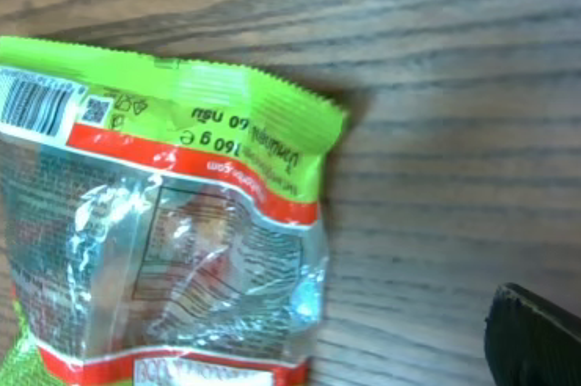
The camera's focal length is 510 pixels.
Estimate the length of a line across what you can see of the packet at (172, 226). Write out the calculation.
True size ≈ 11.0 cm
Edge pixels: (6, 222), (322, 230)
Apparent size = √((322 - 6)² + (230 - 222)²) = 316 px
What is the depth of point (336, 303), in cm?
17.0
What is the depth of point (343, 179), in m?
0.163
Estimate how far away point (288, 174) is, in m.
0.157
